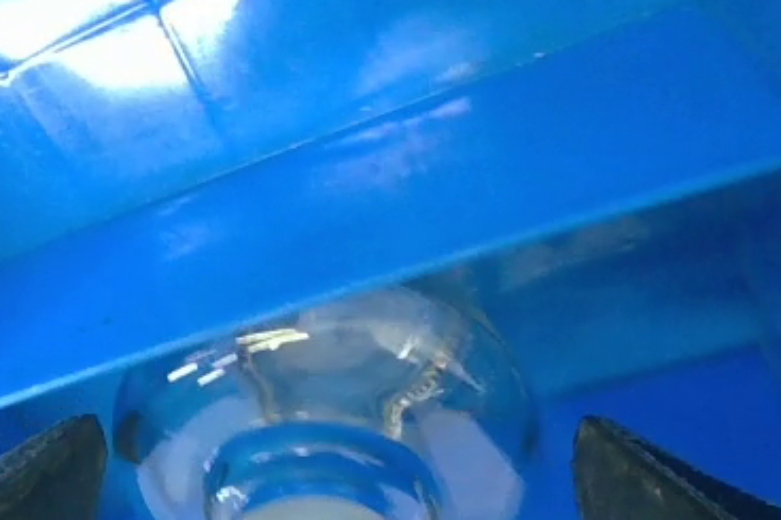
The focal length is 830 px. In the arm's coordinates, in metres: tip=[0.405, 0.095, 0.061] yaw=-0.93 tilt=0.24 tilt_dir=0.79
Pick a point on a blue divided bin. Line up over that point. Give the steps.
Blue divided bin: pixel (56, 100)
Spot straight below the gripper: (335, 442)
Offset right in the picture ≈ -0.056 m
Offset up in the picture ≈ 0.045 m
Picture right, in the arm's axes = (cos(yaw), sin(yaw)) = (cos(-0.93), sin(-0.93)) = (0.598, -0.802)
Picture up, in the arm's axes = (-sin(yaw), cos(yaw)) = (0.802, 0.598)
Move = offset right × picture right + offset up × picture up = -0.056 × (0.598, -0.802) + 0.045 × (0.802, 0.598) = (0.003, 0.072) m
New position = tip + move = (0.405, 0.095) + (0.003, 0.072) = (0.408, 0.167) m
Distance to move = √(0.003² + 0.072²) = 0.072 m
Lined up already (within 0.02 m)? 0.072 ≥ 0.02, so no
